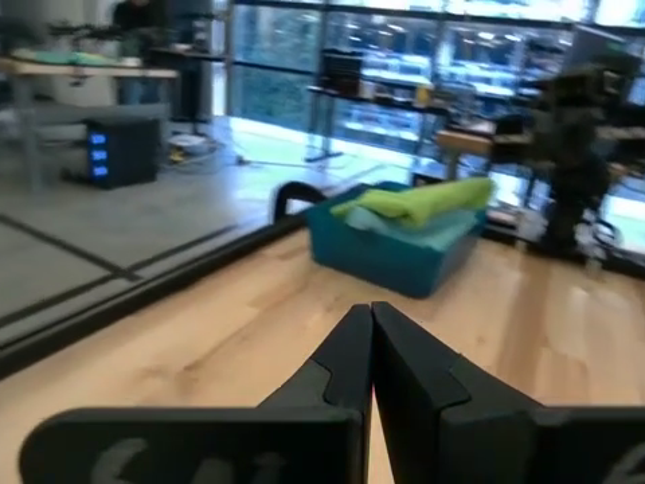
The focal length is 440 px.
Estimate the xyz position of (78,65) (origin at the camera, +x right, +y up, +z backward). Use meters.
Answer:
(-1.748, 1.266, -3.124)

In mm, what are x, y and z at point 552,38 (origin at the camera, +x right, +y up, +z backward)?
(1797, 1588, -3358)

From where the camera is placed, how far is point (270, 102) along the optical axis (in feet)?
14.91

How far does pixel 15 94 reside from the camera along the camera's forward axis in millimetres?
2997

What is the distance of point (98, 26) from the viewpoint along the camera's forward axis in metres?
3.65

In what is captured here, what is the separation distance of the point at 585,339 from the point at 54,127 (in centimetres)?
381.4

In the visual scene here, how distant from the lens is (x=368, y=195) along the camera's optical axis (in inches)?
21.96

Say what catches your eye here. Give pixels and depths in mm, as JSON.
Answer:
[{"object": "lime green microfiber towel", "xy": [425, 202], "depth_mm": 547}]

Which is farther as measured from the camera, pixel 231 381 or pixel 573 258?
pixel 573 258

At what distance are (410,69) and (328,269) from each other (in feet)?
12.35

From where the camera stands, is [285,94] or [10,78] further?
[285,94]

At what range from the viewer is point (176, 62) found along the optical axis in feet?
13.60

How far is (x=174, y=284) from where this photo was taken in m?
0.46

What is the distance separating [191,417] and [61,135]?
393.9 centimetres

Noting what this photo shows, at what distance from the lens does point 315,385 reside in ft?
0.21

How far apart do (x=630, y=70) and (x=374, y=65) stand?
12.231 feet

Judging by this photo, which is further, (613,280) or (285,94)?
(285,94)

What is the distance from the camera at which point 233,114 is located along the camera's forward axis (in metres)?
4.74
